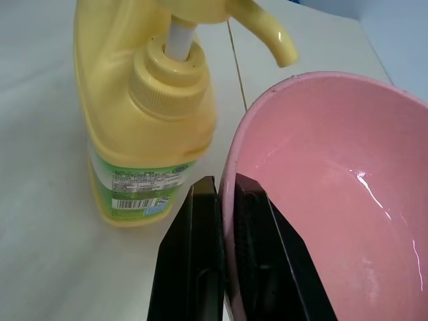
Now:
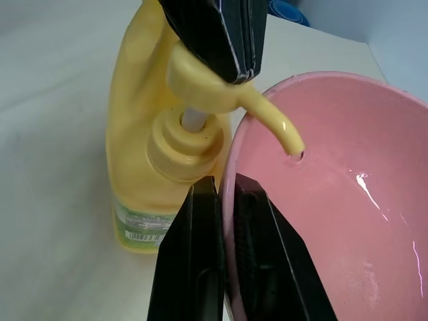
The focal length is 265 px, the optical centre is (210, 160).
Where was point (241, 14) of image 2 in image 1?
out of view
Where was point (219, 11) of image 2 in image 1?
out of view
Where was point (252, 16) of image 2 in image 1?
out of view
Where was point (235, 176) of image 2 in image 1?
on the gripper
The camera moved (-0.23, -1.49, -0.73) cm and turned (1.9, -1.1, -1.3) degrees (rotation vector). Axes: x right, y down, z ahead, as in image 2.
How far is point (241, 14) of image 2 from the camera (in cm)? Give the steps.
Same point in image 1: out of view, so can't triangulate
Estimated depth ≈ 6.9 cm
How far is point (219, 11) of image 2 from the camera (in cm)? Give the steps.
Same point in image 1: out of view, so can't triangulate
Estimated depth ≈ 6.5 cm
